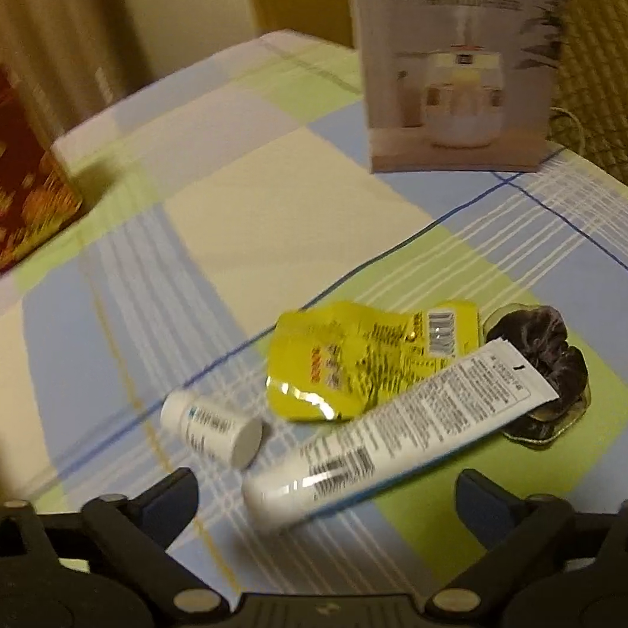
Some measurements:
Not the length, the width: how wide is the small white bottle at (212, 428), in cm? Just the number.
2.7
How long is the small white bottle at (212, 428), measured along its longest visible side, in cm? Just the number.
5.1
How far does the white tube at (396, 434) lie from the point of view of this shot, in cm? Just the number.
17.2
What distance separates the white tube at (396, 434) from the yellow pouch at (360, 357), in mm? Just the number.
49
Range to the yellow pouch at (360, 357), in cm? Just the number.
20.8
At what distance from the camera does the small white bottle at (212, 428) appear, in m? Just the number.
0.191
